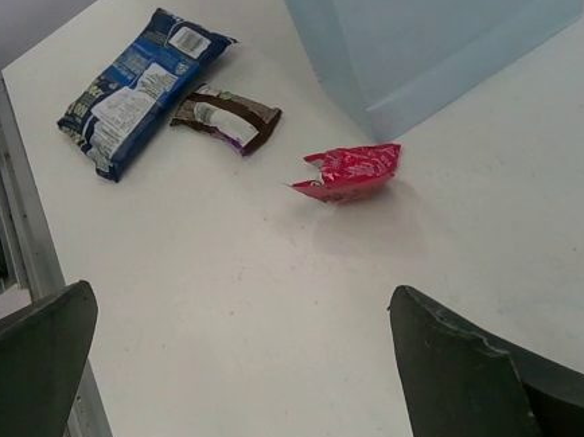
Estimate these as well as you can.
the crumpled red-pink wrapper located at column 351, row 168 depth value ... 43 centimetres
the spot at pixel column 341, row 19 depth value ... 35 centimetres
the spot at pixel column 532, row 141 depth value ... 42 centimetres
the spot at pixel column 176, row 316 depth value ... 45 centimetres
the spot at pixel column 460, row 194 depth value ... 42 centimetres
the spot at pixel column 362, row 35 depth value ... 36 centimetres
